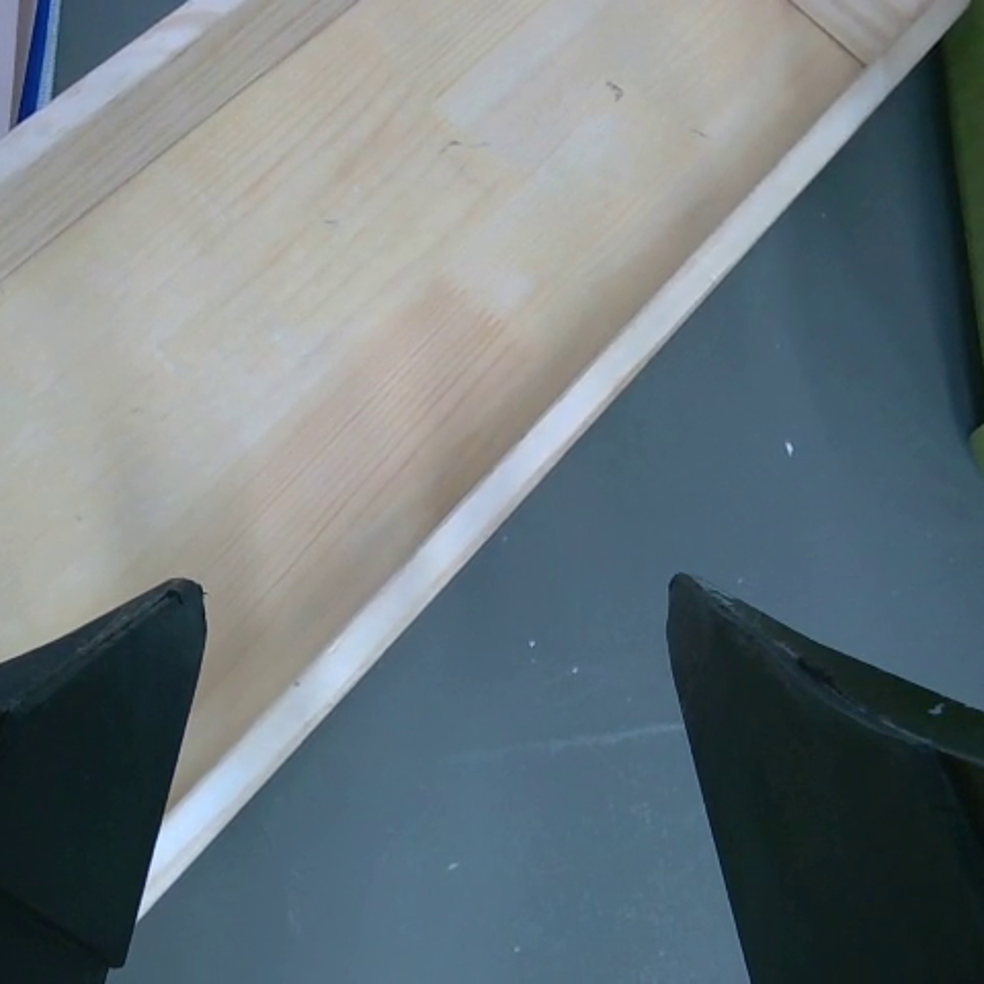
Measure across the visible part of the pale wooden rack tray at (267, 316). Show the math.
Real size ≈ 23.5 cm
Edges: (64, 94), (515, 503)
Apparent size = √((515 − 64)² + (503 − 94)²) = 609 px
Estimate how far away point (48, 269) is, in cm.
33.9
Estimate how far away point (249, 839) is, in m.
0.31
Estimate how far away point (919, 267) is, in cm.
40.9
